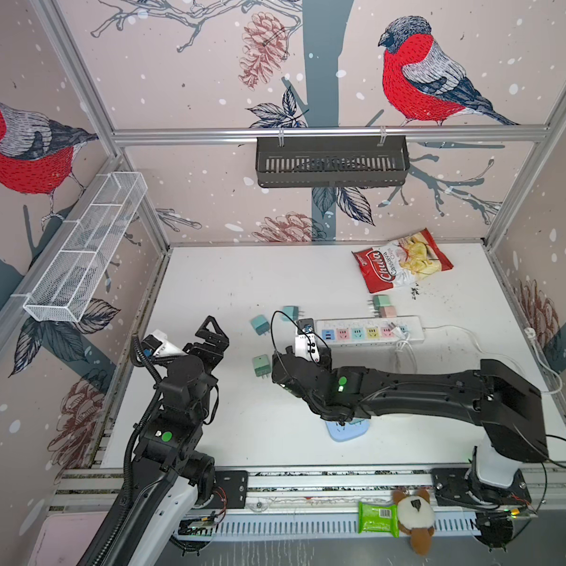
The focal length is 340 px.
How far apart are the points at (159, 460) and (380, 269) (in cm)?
81.2
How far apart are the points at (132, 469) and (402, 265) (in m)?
0.874
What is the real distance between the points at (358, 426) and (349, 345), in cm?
21.7
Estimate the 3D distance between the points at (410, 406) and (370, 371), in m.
0.089
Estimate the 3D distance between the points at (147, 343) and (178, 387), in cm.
14.9
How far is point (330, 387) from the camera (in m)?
0.612
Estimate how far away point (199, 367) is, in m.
0.567
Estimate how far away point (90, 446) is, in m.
0.862
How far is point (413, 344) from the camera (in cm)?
94.3
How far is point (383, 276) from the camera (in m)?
1.102
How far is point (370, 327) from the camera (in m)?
0.982
